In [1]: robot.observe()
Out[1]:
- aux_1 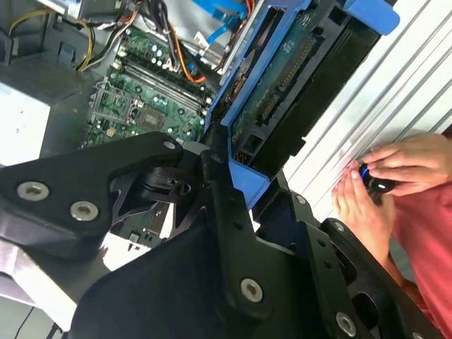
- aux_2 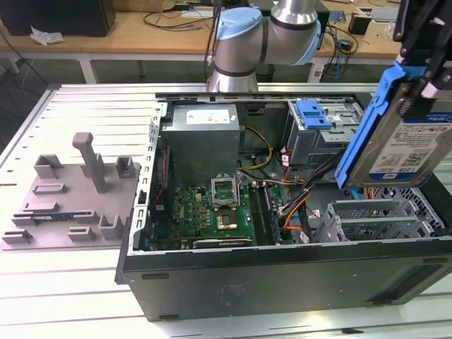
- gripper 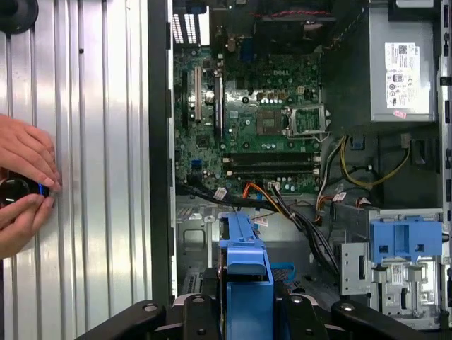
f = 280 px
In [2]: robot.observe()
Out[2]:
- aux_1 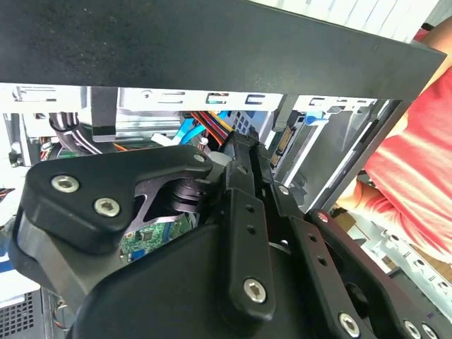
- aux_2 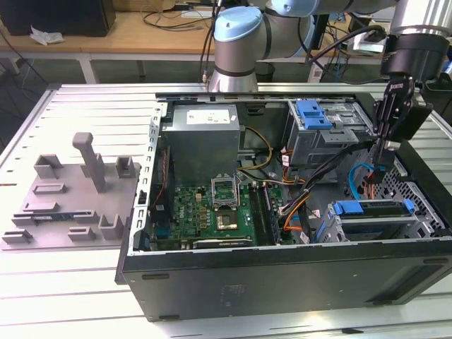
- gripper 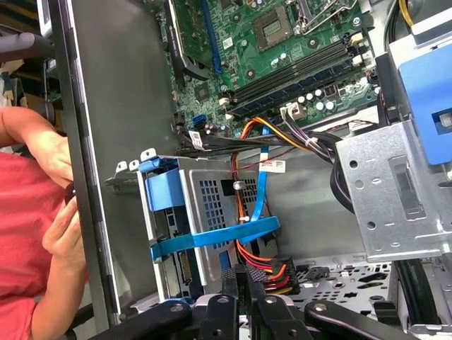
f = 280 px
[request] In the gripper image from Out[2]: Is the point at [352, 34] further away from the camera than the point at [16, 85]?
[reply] No
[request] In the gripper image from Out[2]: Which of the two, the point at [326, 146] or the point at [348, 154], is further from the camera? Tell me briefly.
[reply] The point at [326, 146] is deeper.
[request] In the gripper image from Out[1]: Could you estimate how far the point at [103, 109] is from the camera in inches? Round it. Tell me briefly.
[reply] Depth: 19 in.
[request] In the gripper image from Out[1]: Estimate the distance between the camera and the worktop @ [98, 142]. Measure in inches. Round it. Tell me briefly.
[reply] Its depth is about 19 in.
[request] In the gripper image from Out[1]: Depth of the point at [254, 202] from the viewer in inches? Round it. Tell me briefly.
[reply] Roughly 16 in from the viewpoint.
